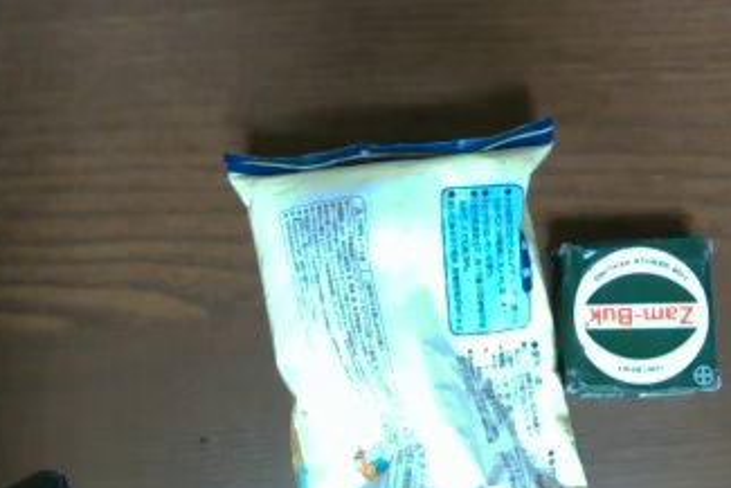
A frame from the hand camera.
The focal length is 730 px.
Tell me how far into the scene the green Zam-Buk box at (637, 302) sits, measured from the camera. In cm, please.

29.8 centimeters

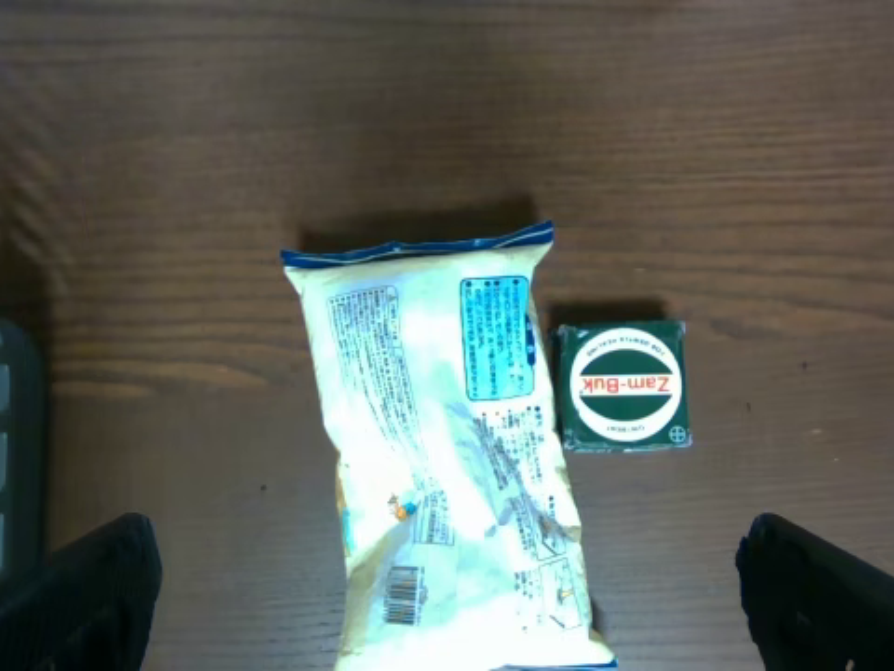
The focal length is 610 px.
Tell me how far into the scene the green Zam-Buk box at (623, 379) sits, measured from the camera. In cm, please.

29.8 centimeters

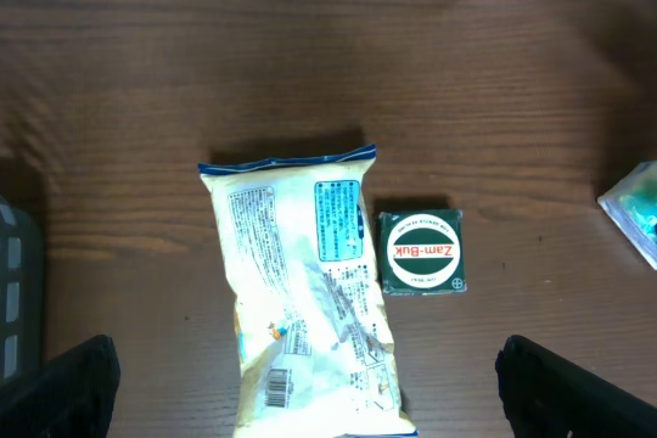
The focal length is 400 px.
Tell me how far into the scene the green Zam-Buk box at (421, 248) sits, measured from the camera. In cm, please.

29.8 centimeters

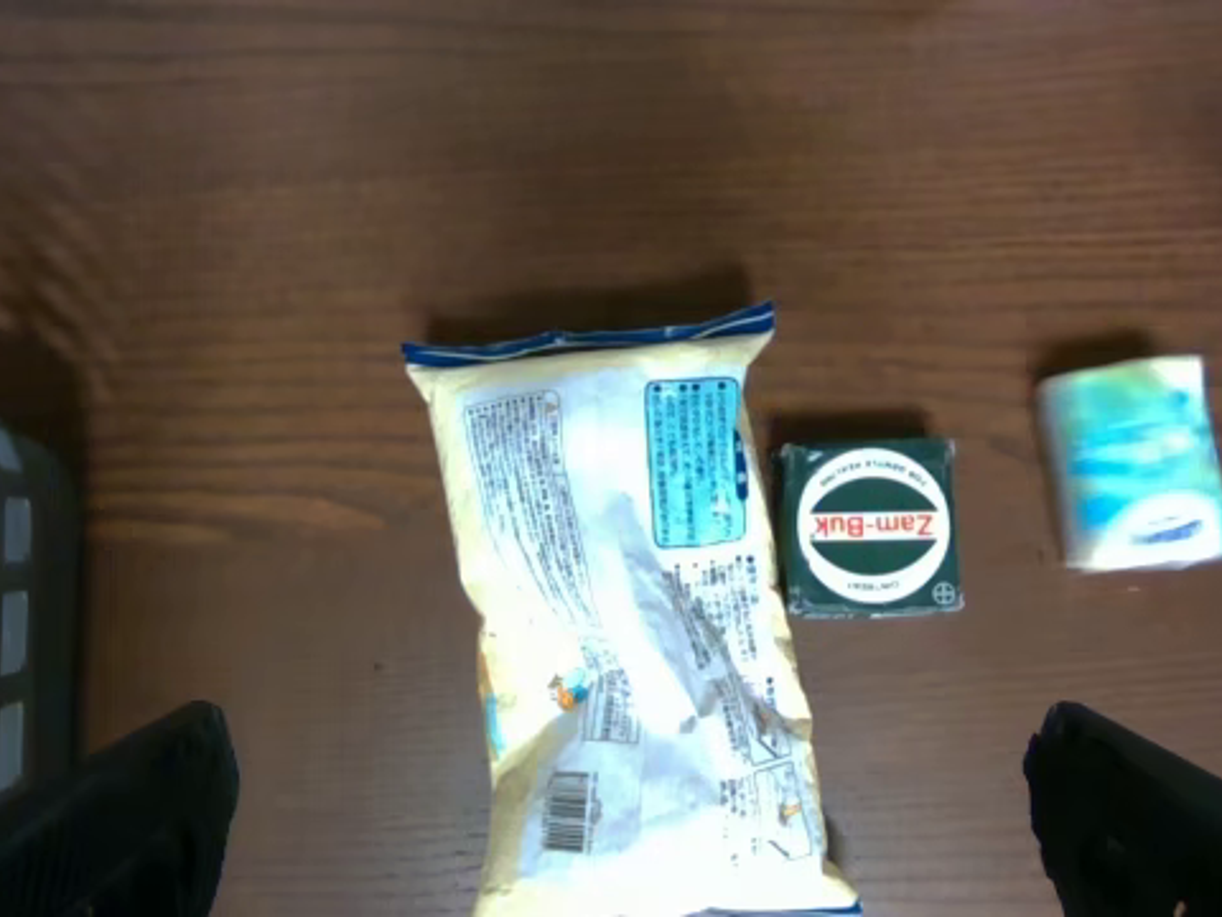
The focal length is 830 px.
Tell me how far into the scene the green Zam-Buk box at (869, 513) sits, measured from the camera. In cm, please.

29.7 centimeters

